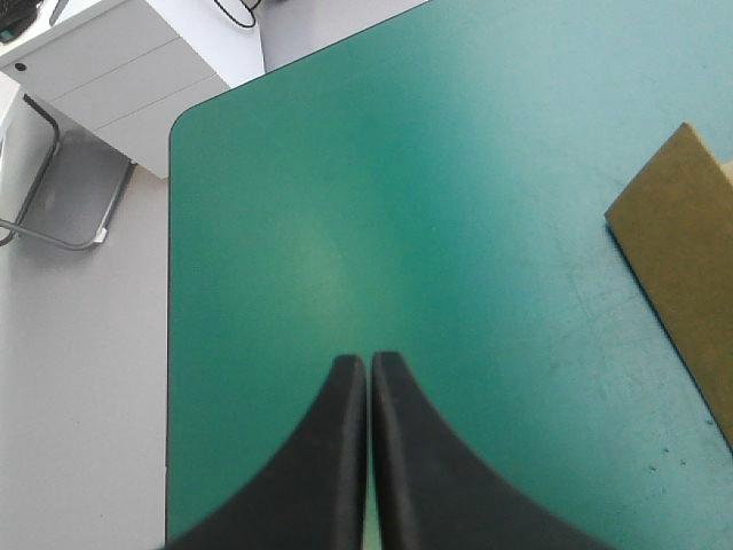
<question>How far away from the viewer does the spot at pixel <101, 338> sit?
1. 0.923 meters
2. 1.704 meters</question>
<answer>2. 1.704 meters</answer>
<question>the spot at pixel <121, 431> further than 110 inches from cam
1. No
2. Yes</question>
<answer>1. No</answer>
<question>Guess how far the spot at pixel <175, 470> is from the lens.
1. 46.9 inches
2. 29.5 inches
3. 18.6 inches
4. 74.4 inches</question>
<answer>3. 18.6 inches</answer>
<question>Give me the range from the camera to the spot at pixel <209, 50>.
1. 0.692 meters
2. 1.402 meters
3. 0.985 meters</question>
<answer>2. 1.402 meters</answer>
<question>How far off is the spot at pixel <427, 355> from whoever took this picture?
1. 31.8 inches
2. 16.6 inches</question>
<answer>2. 16.6 inches</answer>
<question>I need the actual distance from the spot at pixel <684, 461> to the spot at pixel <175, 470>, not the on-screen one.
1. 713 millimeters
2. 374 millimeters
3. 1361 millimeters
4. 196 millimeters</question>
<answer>2. 374 millimeters</answer>
